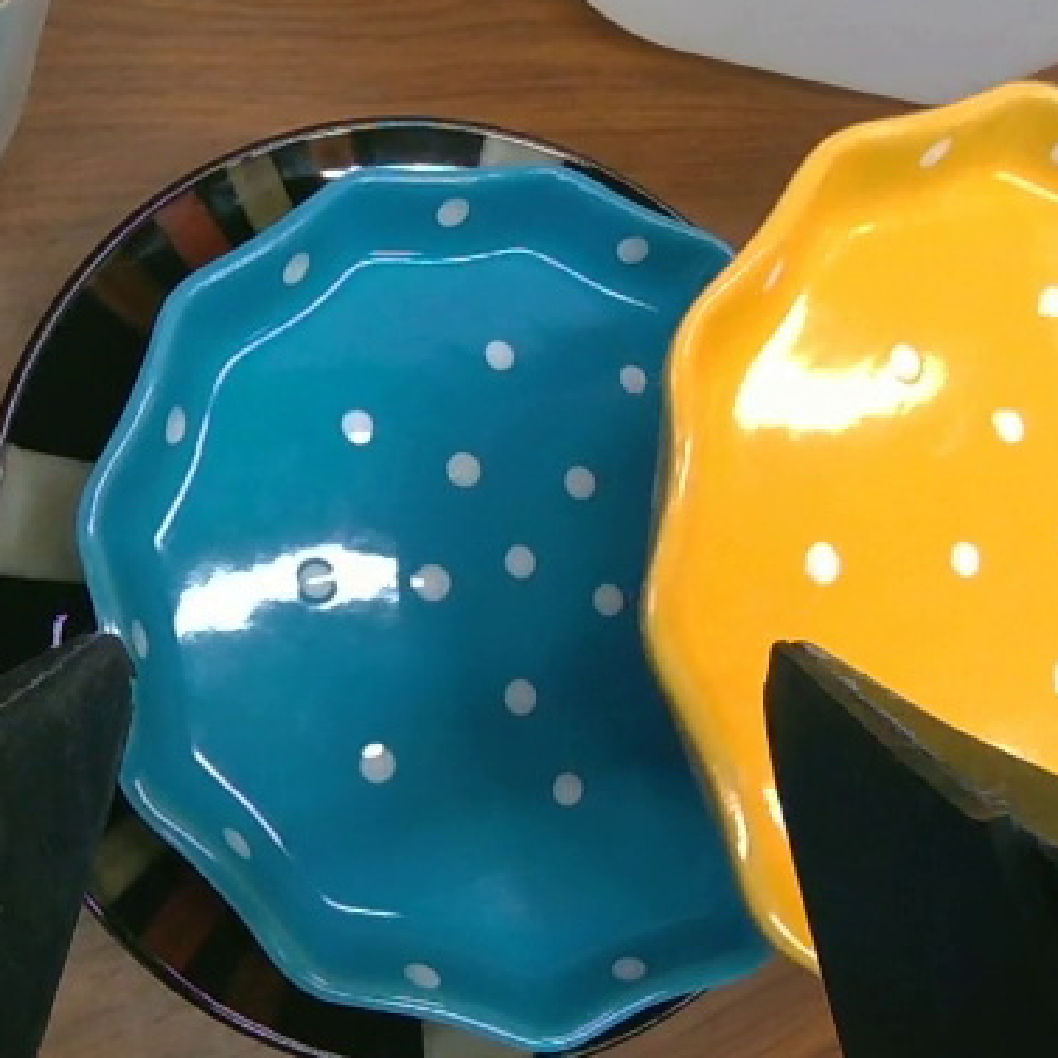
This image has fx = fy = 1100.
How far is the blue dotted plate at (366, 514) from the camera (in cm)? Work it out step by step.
Real span ≈ 17.9 cm
Edge pixels: (392, 173), (436, 1017)
Apparent span = sqrt((436 - 392)^2 + (1017 - 173)^2) = 845 px
Depth = focal length * real span / apparent span = 1100 * 17.9 / 845 = 23.3 cm
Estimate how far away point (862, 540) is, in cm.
21.1
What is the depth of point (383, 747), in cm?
23.4
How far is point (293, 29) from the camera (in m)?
0.306
